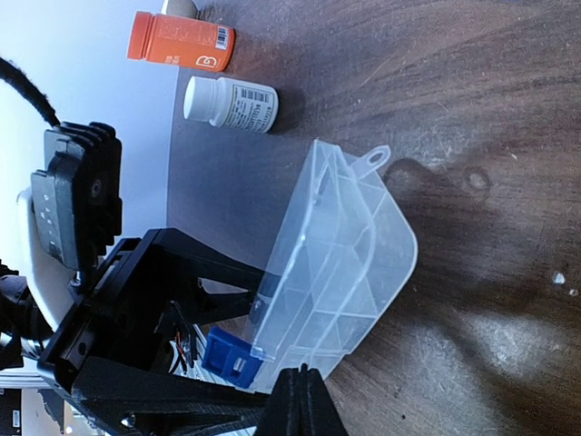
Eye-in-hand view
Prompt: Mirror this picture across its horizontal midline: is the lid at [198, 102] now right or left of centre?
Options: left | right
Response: left

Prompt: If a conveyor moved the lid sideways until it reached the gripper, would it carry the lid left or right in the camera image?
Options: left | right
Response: right

